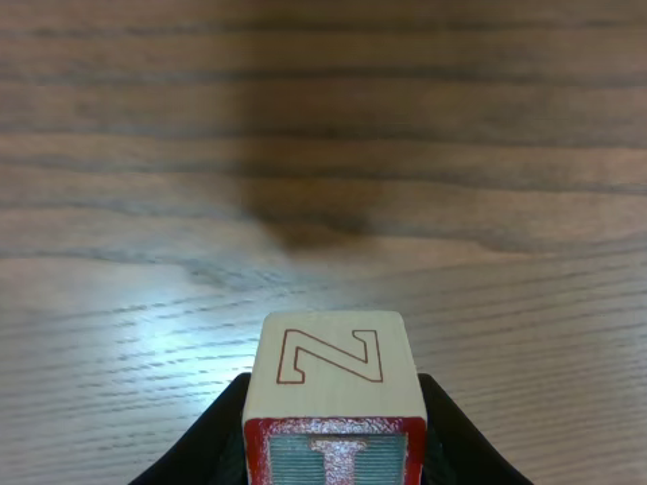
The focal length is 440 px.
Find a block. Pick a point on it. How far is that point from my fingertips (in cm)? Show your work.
Where the fingertips would meet: pixel (326, 397), depth ~ 9.5 cm
Block: pixel (334, 410), depth ~ 7.1 cm
Ahead = object depth - fingertip depth = 7.1 - 9.5 = -2.4 cm
Right of the fingertips ~ 0.2 cm
Down from the fingertips ~ -0.7 cm
Straight-line distance = sqrt(ahead**2 + right**2 + down**2) = sqrt((-2.4)**2 + 0.2**2 + (-0.7)**2) = 2.5 cm
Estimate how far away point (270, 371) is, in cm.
7.8
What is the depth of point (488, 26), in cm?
12.4
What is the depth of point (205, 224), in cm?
13.0
